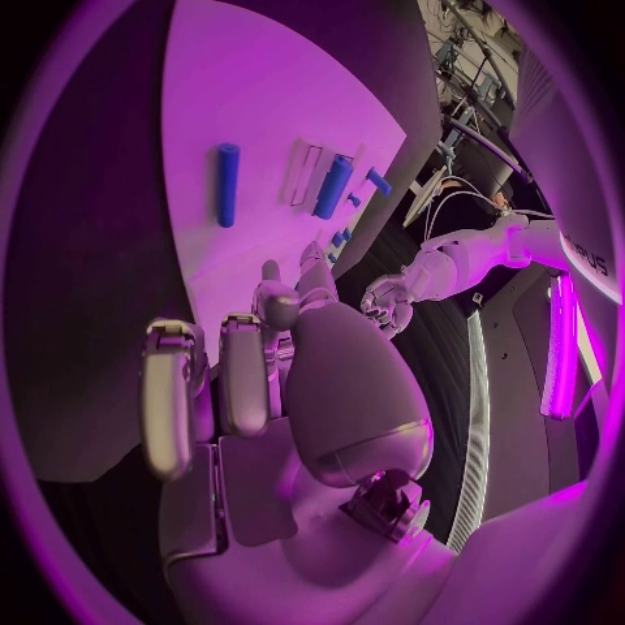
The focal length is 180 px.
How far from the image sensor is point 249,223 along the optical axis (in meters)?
0.156

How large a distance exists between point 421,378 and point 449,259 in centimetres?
114.7

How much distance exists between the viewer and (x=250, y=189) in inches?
5.12

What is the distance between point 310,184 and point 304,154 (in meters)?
0.033

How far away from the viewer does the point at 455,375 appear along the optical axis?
134.1 cm

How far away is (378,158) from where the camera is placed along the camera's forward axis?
0.767 ft

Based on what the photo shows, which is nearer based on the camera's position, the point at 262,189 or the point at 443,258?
the point at 262,189

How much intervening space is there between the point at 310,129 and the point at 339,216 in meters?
0.165

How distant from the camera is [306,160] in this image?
0.138 m

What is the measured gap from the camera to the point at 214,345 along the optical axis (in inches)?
9.78

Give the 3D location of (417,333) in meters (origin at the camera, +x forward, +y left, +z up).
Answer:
(1.325, -0.943, -0.150)

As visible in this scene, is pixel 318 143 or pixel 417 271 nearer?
pixel 318 143

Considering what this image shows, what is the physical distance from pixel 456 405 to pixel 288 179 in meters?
1.902

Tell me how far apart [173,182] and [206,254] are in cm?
6.5

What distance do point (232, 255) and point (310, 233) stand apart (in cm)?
13.0

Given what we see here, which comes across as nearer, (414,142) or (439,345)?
(414,142)

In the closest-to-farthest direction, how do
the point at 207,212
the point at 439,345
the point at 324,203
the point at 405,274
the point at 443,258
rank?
the point at 207,212
the point at 324,203
the point at 443,258
the point at 405,274
the point at 439,345

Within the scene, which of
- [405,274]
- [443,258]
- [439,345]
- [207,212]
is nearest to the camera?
[207,212]

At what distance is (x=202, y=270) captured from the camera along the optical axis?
0.487ft

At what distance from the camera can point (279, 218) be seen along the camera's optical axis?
0.599 feet

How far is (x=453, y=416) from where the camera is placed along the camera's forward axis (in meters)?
1.107

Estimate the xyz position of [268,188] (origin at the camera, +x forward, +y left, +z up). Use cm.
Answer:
(14.3, 3.5, 9.1)

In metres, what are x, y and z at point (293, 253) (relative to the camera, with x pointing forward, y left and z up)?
(0.259, 0.021, 0.071)
